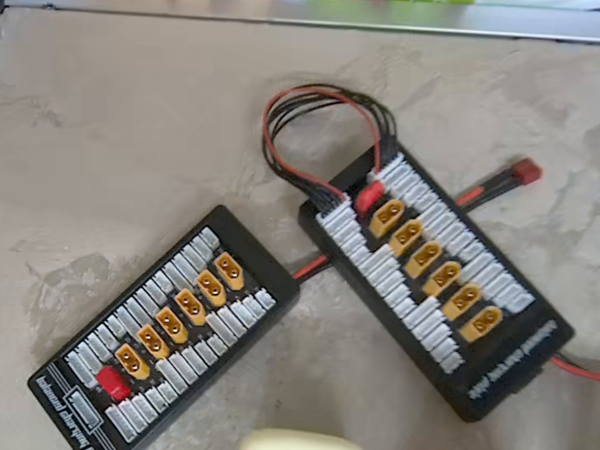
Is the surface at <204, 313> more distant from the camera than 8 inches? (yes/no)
Yes.
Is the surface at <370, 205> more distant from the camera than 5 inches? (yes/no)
Yes.
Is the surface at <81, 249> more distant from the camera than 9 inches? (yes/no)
Yes.
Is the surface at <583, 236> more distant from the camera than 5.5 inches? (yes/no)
Yes.
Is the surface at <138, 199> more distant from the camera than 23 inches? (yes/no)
No.
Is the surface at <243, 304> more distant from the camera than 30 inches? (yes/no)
No.
